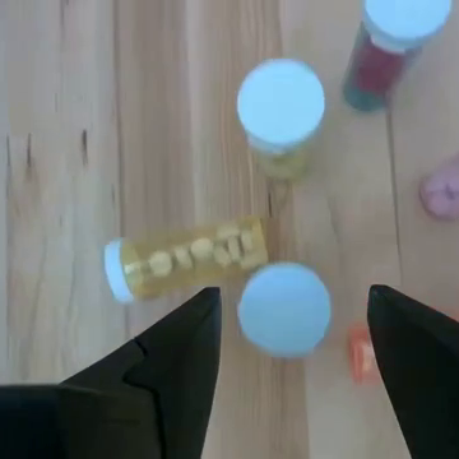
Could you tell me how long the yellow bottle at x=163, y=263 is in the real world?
2.6 inches

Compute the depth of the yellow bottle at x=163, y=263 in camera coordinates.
7.1 inches

